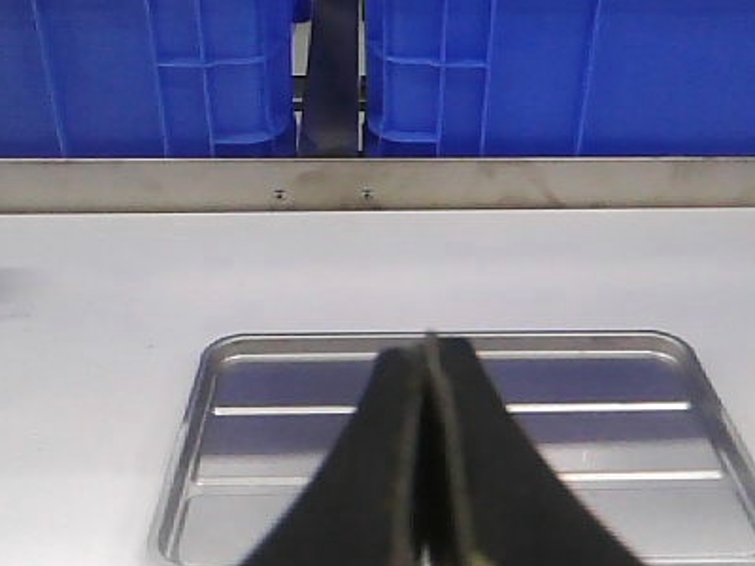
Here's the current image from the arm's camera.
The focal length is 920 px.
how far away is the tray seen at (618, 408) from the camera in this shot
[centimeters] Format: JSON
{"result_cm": 41.5}
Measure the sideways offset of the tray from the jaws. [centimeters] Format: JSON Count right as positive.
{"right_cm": 9.0}
